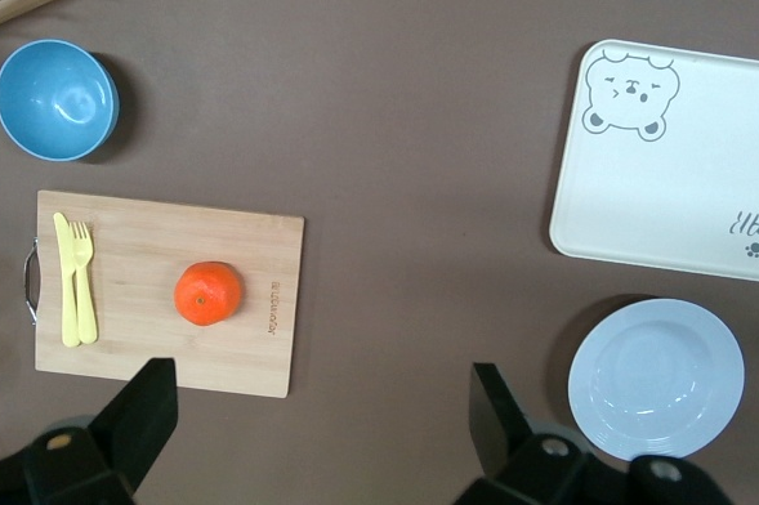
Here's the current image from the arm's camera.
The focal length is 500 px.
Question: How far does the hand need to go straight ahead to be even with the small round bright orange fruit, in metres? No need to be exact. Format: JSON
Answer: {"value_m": 0.40}

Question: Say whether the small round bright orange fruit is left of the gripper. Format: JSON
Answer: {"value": true}

